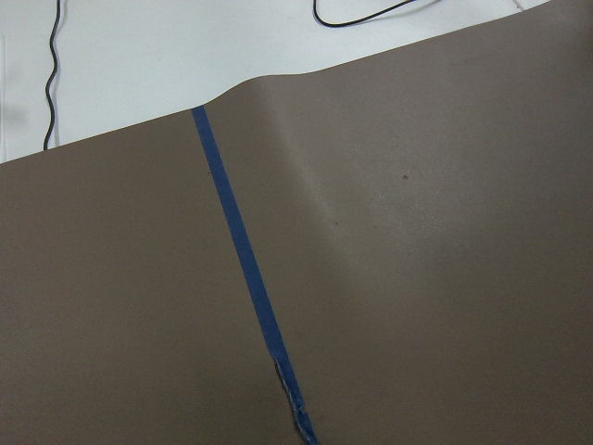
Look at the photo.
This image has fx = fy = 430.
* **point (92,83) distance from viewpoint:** 0.500 m
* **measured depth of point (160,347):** 0.255 m
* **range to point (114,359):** 0.254 m
